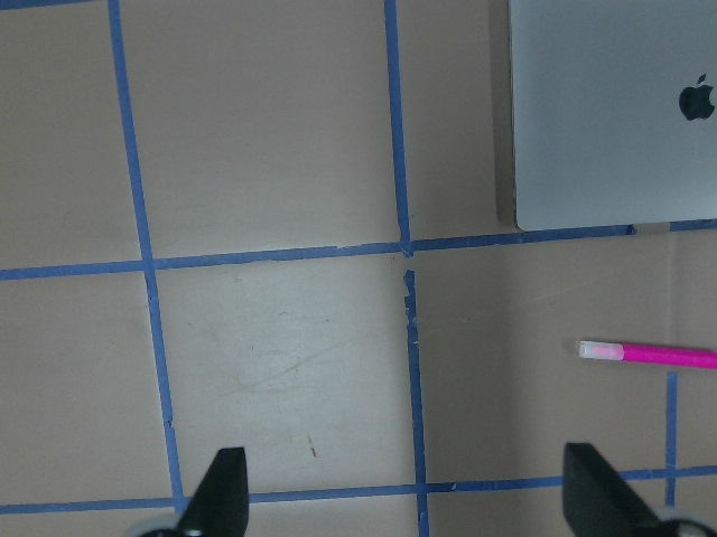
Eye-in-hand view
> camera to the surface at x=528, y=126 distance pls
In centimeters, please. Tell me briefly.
The scene depth at the surface at x=528, y=126 is 45.1cm.
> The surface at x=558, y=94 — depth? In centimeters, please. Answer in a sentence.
The distance from the camera to the surface at x=558, y=94 is 44.6cm.
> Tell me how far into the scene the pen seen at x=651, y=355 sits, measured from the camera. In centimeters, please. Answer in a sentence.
Seen from the camera, the pen seen at x=651, y=355 lies at a depth of 47.6cm.
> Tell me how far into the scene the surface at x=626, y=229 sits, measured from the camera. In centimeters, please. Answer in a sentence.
Looking through the camera, the surface at x=626, y=229 is about 46.9cm away.
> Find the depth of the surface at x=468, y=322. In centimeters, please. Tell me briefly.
The camera is separated from the surface at x=468, y=322 by 48.4cm.
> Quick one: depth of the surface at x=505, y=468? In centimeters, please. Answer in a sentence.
By my estimate, the surface at x=505, y=468 is 50.5cm from the camera.
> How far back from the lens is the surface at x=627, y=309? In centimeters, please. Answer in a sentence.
By my estimate, the surface at x=627, y=309 is 48.0cm from the camera.
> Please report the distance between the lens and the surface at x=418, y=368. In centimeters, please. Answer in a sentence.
In camera coordinates, the surface at x=418, y=368 has a depth of 49.1cm.
